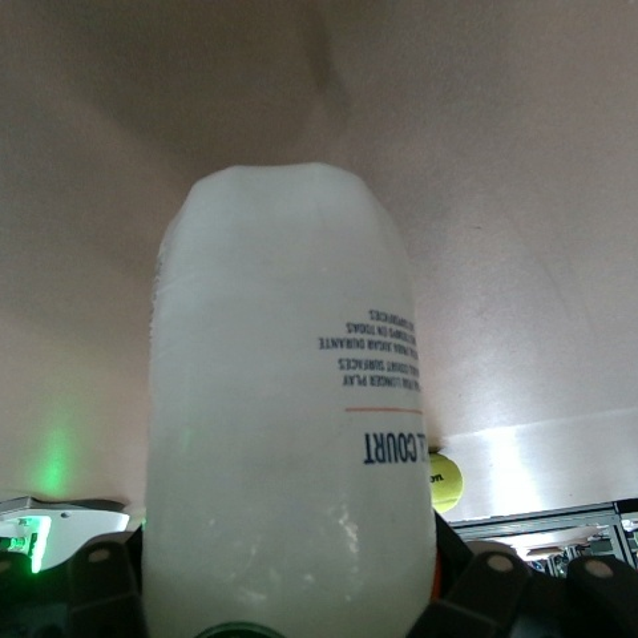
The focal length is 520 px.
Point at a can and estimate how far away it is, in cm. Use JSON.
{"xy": [283, 399], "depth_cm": 10.5}
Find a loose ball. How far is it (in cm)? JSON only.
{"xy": [443, 483], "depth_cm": 59.4}
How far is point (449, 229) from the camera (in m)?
0.23
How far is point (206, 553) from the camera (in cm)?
9.9
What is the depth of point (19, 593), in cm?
10.4
